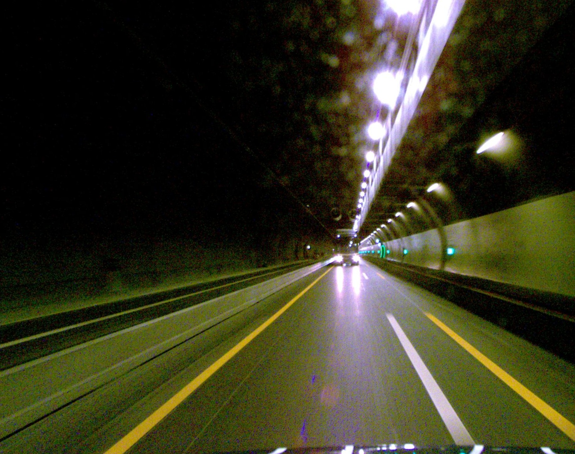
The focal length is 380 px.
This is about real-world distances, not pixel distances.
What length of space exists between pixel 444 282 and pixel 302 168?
15.7m

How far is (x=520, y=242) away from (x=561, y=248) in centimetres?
290

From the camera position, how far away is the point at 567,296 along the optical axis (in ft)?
31.8

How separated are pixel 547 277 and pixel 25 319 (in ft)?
50.7

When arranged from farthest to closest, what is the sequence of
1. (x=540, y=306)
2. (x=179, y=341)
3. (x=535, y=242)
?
1. (x=535, y=242)
2. (x=540, y=306)
3. (x=179, y=341)

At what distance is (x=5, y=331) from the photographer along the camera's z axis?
1044 centimetres

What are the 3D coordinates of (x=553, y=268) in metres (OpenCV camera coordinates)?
(8.49, 1.27, 10.88)

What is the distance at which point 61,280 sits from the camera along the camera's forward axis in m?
15.0

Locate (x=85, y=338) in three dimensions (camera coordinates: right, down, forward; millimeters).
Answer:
(-4177, 2401, 8870)

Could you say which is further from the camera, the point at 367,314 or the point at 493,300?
the point at 493,300

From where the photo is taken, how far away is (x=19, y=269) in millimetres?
13519

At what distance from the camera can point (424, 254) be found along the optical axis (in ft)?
106

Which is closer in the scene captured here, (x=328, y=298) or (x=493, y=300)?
(x=493, y=300)

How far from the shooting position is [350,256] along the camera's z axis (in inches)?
1629

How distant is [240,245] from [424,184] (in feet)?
67.6

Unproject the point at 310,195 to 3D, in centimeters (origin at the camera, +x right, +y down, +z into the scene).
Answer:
(298, -340, 4252)

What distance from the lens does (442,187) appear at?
19707mm

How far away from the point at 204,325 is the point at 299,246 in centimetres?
6802

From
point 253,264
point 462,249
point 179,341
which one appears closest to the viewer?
point 179,341

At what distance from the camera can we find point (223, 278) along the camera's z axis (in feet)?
88.4

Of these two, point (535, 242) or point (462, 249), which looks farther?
point (462, 249)

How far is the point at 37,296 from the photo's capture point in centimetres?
1390

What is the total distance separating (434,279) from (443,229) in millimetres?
7334
